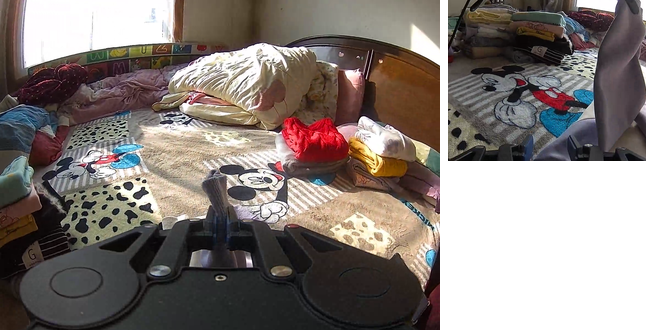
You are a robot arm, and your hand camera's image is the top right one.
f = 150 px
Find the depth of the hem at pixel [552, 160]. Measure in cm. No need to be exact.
The hem at pixel [552, 160] sits about 14 centimetres away.

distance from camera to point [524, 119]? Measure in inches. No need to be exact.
I'd estimate 9 inches.

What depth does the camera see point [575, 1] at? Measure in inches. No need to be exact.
Looks like 73 inches.

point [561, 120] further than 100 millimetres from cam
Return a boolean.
true

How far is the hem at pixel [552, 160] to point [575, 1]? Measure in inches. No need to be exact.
About 82 inches, straight-line.

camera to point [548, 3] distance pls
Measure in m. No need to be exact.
1.83 metres from the camera.

